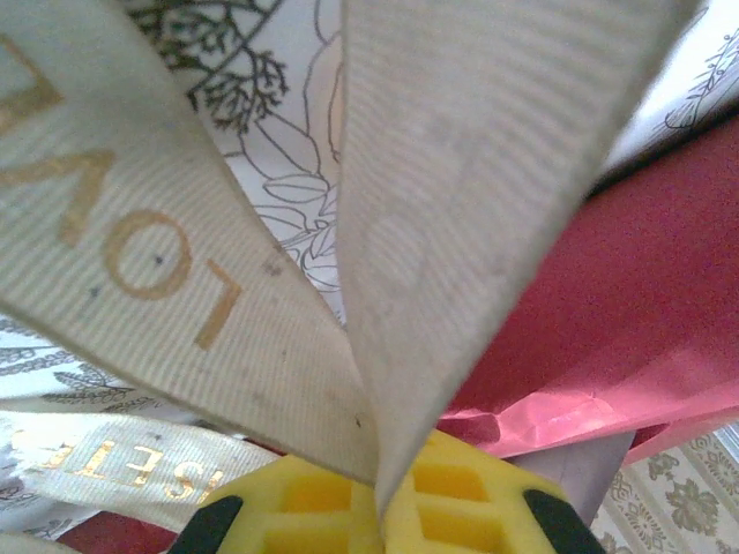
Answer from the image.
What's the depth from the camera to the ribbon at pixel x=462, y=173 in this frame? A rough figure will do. Maybe 4 cm.
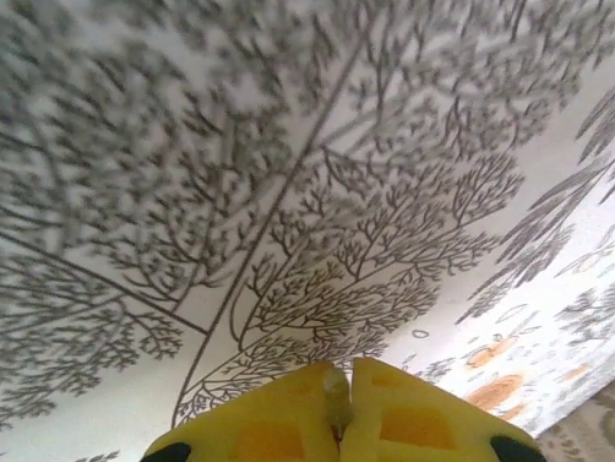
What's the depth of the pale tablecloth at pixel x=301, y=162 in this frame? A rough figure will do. Maybe 6 cm.
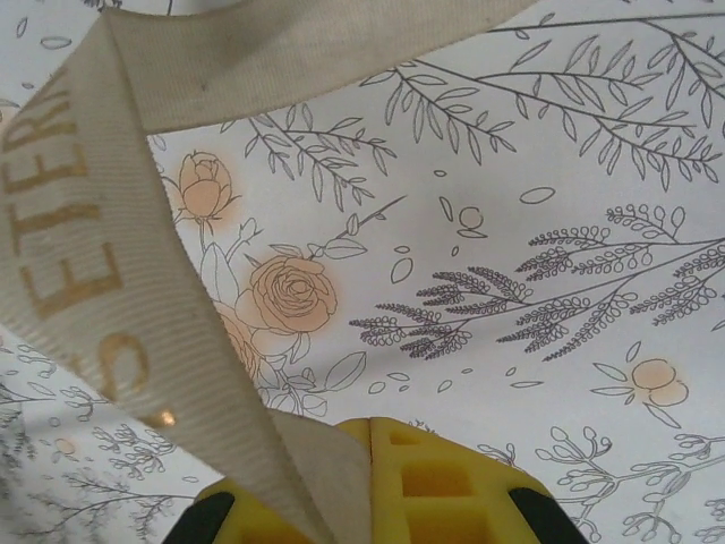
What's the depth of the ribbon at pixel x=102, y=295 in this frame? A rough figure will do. Maybe 5 cm.
